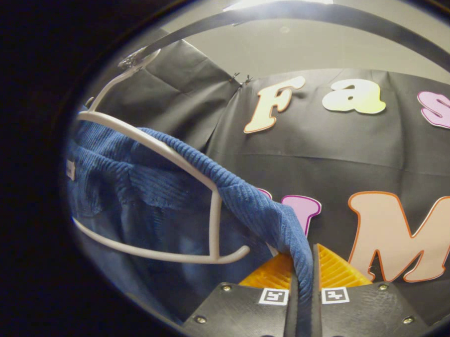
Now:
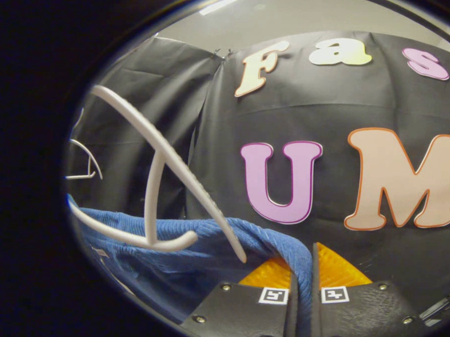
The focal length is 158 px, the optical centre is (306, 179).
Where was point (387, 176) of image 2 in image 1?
[382, 239]
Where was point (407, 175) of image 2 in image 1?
[403, 238]
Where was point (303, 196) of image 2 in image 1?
hidden
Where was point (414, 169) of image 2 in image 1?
[411, 232]
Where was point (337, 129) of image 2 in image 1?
[339, 187]
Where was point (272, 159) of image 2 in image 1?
hidden
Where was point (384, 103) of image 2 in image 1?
[391, 161]
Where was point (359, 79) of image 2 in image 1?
[369, 132]
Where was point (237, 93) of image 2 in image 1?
[246, 129]
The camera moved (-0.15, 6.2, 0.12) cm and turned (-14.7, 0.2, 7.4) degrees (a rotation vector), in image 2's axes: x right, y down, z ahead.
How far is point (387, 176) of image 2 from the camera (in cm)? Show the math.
Match in image 1: (382, 239)
Lens distortion: too large to triangulate
Depth by eye ~ 35.6 cm
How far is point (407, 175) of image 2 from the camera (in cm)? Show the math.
Match in image 1: (403, 238)
Lens distortion: too large to triangulate
Depth by eye ~ 34.0 cm
